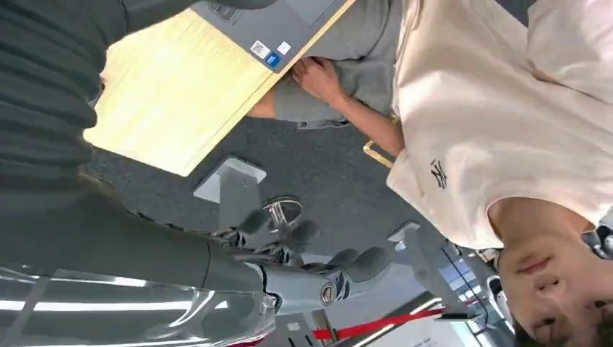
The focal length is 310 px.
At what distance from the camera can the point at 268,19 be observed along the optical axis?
1.333 ft

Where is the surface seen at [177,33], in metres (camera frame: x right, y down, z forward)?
(-0.163, -0.179, 0.390)

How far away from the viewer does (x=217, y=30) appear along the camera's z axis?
40.7 cm

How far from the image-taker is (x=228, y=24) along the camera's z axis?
15.33 inches

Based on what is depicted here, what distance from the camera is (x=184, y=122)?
48.9 centimetres

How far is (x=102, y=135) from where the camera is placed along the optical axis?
17.84 inches

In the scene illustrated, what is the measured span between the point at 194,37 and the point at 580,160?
57.6 cm

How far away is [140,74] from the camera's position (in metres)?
0.410

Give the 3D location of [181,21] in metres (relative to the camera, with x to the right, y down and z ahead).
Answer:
(-0.153, -0.189, 0.380)

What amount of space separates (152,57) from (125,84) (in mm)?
53

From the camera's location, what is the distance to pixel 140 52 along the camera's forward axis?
0.390 m

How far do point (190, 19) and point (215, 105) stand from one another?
0.133m

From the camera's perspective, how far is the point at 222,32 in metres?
0.393

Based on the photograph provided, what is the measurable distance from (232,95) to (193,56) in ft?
0.277

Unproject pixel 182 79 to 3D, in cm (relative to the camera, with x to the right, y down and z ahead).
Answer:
(-17.5, -13.5, 43.7)

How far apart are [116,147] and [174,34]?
0.203 m

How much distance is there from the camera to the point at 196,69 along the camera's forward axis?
43.5 centimetres

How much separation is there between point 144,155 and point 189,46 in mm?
200
